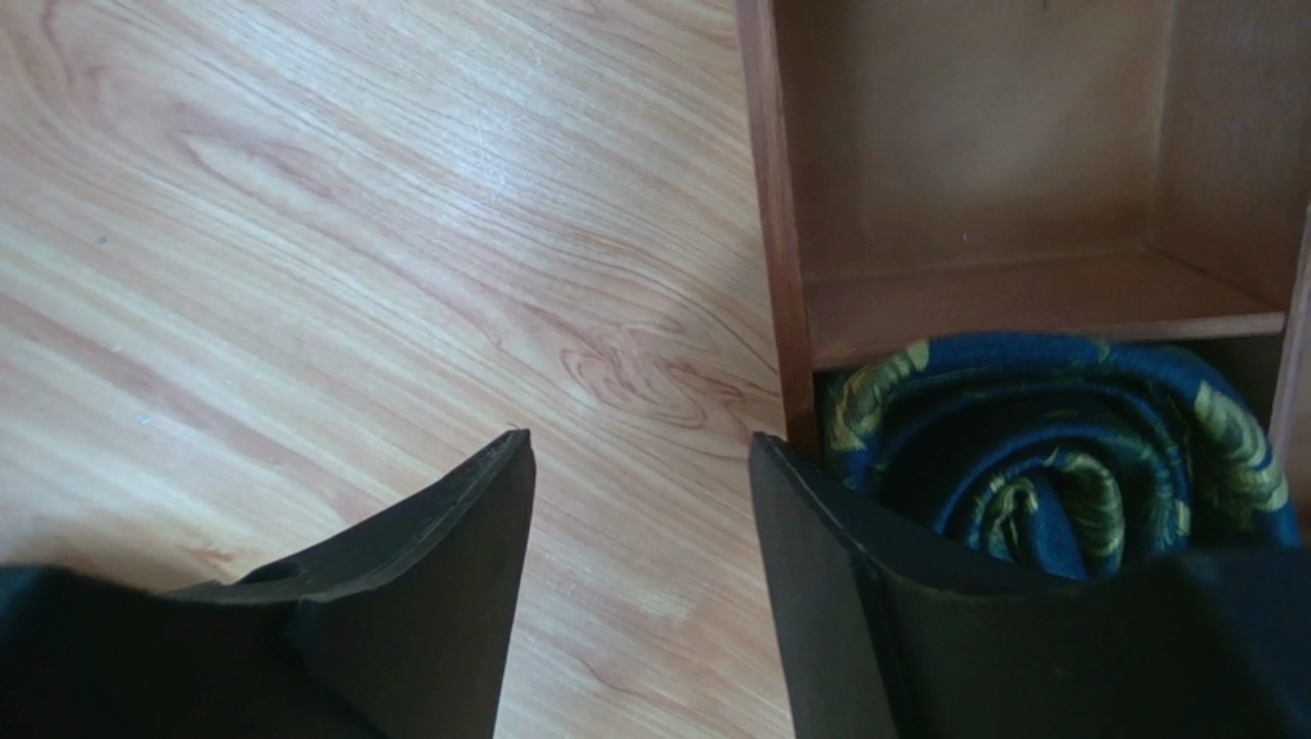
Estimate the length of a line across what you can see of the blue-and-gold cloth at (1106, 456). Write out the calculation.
Actual size ≈ 7.9 cm
Endpoints: (827, 456), (1274, 456)
Size in the image = 1274 - 827 = 447 px
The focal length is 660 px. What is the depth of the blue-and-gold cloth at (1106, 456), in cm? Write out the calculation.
Distance from the camera = focal length * actual size / size in the image = 660 * 7.9 / 447 = 11.7 cm
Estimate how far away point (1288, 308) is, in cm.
12.2
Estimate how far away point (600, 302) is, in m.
0.188
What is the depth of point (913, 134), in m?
0.157
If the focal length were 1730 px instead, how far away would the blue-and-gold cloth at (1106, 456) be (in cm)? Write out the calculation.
Distance from the camera = focal length * actual size / size in the image = 1730 * 7.9 / 447 = 30.6 cm
